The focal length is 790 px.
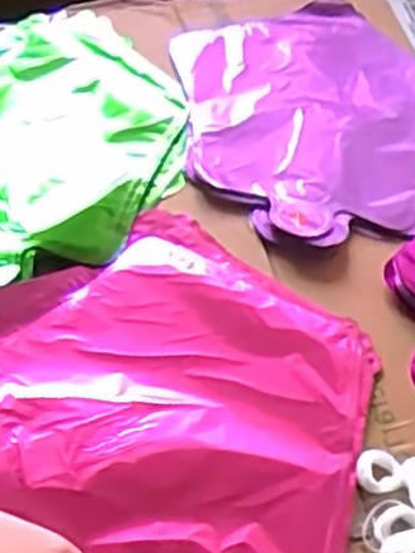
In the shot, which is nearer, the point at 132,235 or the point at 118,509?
the point at 118,509

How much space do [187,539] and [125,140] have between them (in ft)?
1.007

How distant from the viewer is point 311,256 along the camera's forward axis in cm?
56.1

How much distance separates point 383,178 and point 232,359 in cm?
19.9

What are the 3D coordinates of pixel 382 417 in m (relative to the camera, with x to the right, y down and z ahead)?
(0.109, 0.089, 0.502)

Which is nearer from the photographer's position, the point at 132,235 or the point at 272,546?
the point at 272,546

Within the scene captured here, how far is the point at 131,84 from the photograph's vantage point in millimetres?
641

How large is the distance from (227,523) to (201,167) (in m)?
0.268

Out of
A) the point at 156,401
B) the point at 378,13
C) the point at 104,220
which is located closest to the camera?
the point at 156,401

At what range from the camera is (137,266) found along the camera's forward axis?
54.1cm

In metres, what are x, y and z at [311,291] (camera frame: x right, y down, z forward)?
(0.070, 0.011, 0.546)

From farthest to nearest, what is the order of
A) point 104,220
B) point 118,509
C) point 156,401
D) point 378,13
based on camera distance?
point 378,13
point 104,220
point 156,401
point 118,509

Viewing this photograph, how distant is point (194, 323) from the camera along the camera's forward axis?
1.700ft

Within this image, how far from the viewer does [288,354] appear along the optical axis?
0.508 meters

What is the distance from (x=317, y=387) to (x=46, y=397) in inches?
6.64

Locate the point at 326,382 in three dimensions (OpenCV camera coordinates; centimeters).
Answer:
(7.4, 6.6, 49.9)

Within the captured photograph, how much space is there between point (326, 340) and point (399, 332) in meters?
0.057

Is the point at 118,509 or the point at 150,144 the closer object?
the point at 118,509

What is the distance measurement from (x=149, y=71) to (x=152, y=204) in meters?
0.135

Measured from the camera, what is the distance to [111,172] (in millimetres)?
585

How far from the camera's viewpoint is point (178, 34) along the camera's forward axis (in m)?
0.699

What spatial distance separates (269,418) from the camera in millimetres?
481

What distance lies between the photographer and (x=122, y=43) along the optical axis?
0.683 metres
